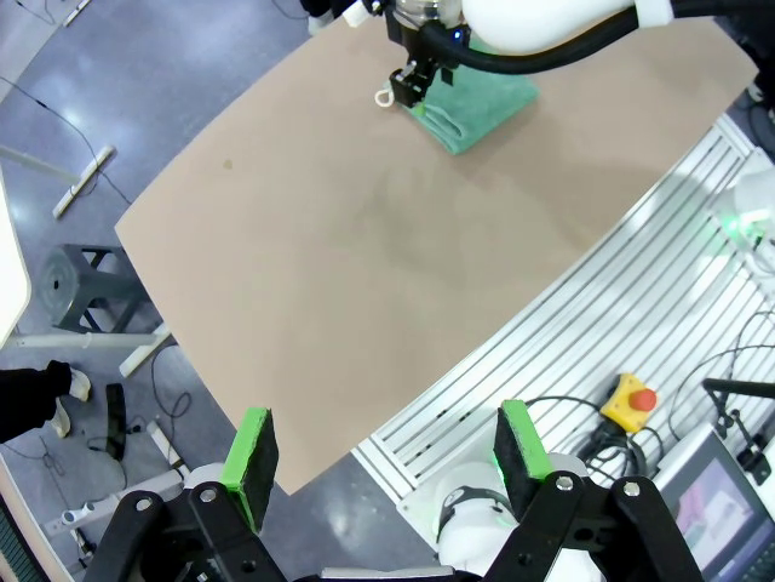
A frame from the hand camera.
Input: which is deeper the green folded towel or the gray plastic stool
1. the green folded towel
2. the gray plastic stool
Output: 2.
